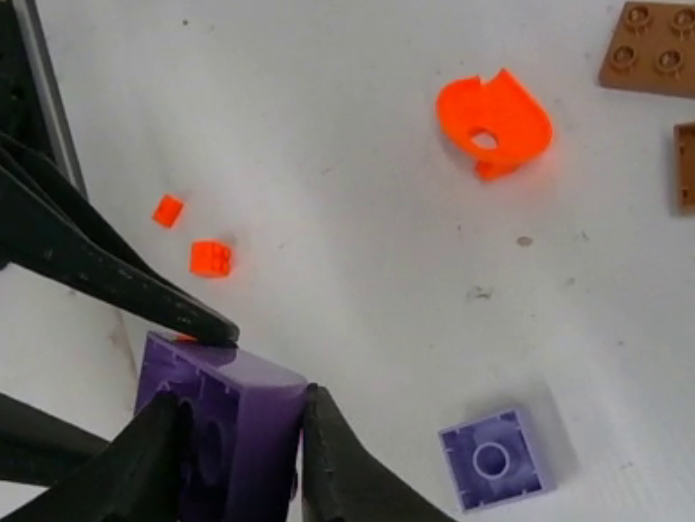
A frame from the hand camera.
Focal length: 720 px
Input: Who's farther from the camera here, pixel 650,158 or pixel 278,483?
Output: pixel 650,158
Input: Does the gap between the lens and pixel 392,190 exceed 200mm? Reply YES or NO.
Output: YES.
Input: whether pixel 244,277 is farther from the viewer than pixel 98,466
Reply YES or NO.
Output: YES.
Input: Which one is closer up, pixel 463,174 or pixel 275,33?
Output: pixel 463,174
